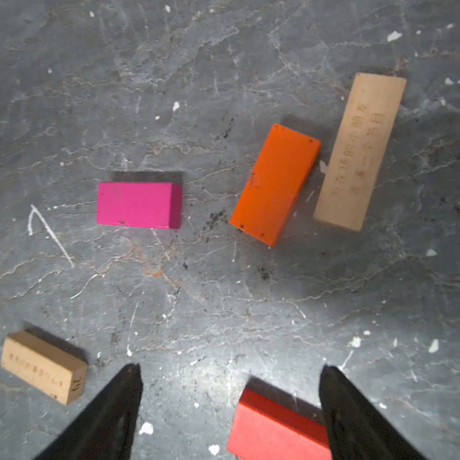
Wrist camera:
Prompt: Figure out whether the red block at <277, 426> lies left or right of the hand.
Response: right

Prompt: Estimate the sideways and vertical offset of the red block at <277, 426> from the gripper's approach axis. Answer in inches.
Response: 0.9 right, 2.7 down

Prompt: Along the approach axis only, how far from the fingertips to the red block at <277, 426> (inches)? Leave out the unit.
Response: 0.8

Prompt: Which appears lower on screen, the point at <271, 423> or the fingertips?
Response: the point at <271, 423>

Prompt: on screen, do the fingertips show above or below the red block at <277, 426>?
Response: above

